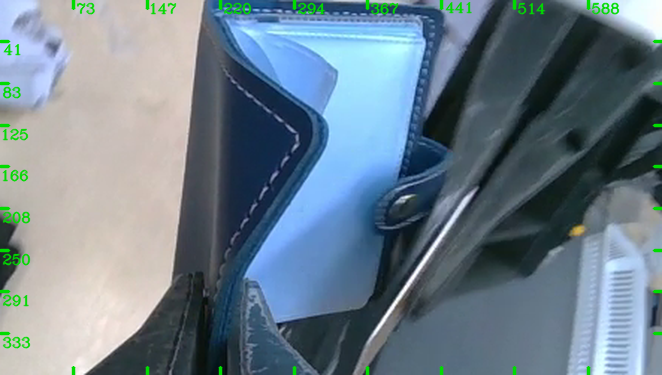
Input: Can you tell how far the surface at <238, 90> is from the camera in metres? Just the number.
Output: 0.122
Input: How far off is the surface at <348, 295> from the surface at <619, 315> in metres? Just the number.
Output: 0.835
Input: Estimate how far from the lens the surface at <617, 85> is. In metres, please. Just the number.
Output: 0.226
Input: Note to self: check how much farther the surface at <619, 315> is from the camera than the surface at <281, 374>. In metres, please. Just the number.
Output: 0.834
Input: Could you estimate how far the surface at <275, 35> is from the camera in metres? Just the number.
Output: 0.155
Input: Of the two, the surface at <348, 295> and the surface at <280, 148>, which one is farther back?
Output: surface at <348, 295>
